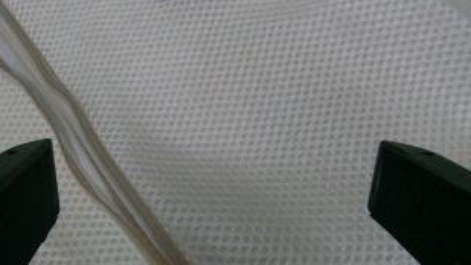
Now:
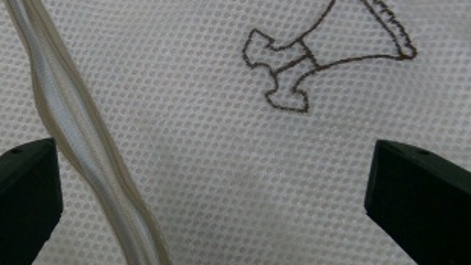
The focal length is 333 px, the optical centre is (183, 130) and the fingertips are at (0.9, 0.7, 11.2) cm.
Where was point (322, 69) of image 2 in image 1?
out of view
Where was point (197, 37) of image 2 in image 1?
out of view
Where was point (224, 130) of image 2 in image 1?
[126, 22]
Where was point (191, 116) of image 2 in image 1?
[97, 18]
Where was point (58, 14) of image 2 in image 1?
out of view
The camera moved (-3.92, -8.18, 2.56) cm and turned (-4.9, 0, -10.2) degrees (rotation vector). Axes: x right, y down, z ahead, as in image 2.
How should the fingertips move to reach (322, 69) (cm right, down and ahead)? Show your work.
Match in image 1: out of view, so can't triangulate
Estimated depth ~ 15.9 cm
Right of the camera = (x - centre x) * depth / focal length = (322 - 183) * 15.9 / 333 = 6.6 cm
Down from the camera = (y - centre y) * depth / focal length = (69 - 130) * 15.9 / 333 = -2.9 cm
Offset = (right, down, depth) - fingertips = (6.6, -2.9, 15.9) - (0.9, 0.7, 11.2) = (5.7, -3.6, 4.7) cm
If I closed now, would that point be between the fingertips? no
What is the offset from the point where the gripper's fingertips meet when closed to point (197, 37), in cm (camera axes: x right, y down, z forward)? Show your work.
Match in image 1: out of view, so can't triangulate
Estimated depth ~ 16.4 cm
Right of the camera = (x - centre x) * depth / focal length = (197 - 183) * 16.4 / 333 = 0.7 cm
Down from the camera = (y - centre y) * depth / focal length = (37 - 130) * 16.4 / 333 = -4.6 cm
Offset = (right, down, depth) - fingertips = (0.7, -4.6, 16.4) - (0.9, 0.7, 11.2) = (-0.2, -5.3, 5.2) cm
If I closed now, would that point be between the fingertips? no
